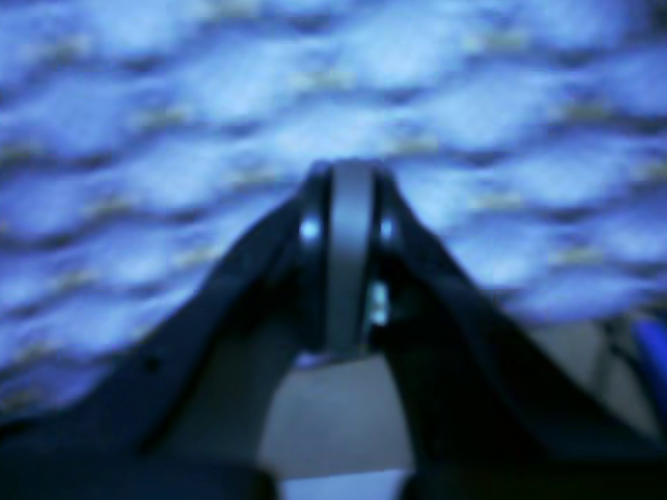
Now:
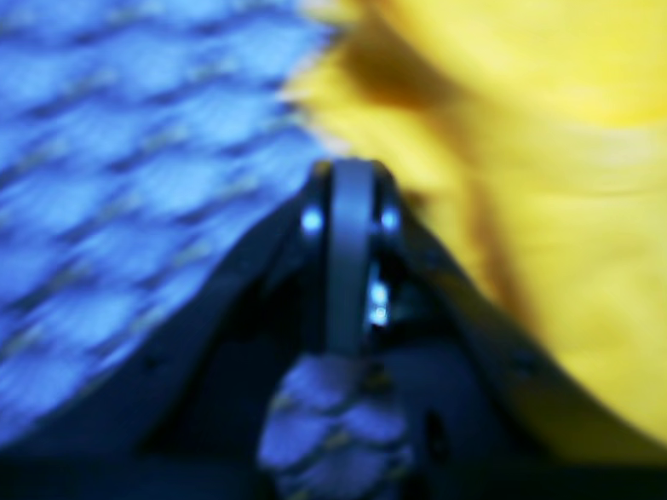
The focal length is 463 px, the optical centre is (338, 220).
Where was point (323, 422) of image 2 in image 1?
[556, 86]
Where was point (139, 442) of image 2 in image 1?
on the gripper
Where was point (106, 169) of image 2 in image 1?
out of view
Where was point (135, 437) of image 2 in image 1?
on the gripper
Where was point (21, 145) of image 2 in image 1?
out of view
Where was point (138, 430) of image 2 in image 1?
on the gripper
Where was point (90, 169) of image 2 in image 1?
out of view
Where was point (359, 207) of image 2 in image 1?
moved
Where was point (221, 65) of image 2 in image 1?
out of view
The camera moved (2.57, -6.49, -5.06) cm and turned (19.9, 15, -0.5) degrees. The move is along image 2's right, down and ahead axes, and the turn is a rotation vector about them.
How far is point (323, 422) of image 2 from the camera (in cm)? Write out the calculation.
Match in image 1: (556, 86)
Lens distortion: small
Corrected for the turn = (556, 86) rotated by (-19.9, -15, 0.5) degrees = (416, 256)
Disparity in y = 256 - 422 = -166 px
Pixels from centre = 256 - 220 = 36 px
Depth = (focal length * move down - pixels from centre * move ahead) / disparity = (463 * (-6.49) - 36 * (-5.06)) / (-166) = (-3004.87 - (-182.16)) / (-166) = -2822.71 / (-166) = 17.0 cm
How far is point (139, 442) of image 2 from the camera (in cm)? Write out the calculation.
Match in image 1: it moves with the camera, so can't triangulate
Estimated depth ~ 5.2 cm
